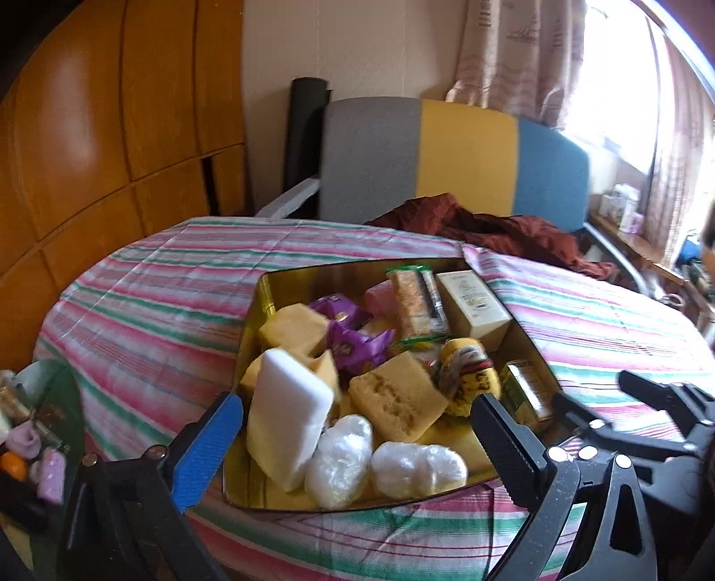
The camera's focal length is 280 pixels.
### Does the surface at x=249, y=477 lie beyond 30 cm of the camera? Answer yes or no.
no

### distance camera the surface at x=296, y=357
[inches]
9.2 in

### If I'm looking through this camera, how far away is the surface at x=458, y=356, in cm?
21.4 cm

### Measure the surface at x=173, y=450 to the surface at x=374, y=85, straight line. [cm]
136.6 cm

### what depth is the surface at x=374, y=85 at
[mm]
915 mm

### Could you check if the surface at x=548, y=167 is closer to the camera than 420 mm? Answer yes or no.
no

